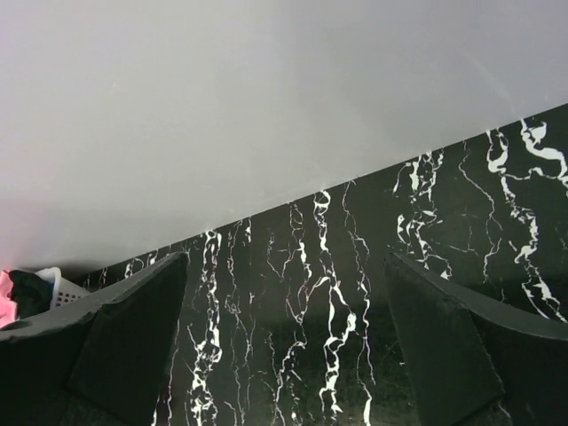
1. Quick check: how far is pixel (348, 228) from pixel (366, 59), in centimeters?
Looks like 21.6 cm.
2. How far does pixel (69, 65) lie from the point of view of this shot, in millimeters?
279 mm, roughly.
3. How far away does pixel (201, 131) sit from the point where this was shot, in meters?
It's 0.366 m away.
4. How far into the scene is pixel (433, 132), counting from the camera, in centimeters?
Roughly 38.9 cm.
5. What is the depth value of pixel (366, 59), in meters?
Roughly 0.294 m from the viewpoint.
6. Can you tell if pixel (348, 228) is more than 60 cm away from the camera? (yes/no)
no
